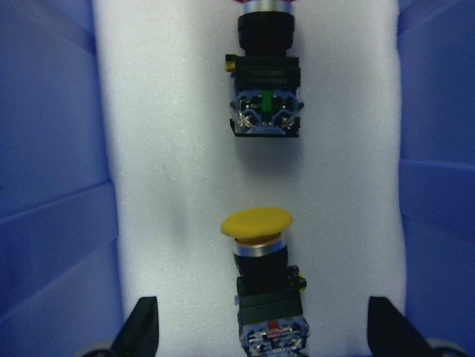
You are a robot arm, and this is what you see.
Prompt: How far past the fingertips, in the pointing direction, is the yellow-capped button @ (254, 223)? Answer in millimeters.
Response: About 29 mm.

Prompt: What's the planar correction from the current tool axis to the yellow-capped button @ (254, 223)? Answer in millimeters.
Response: 4 mm left, 31 mm up.

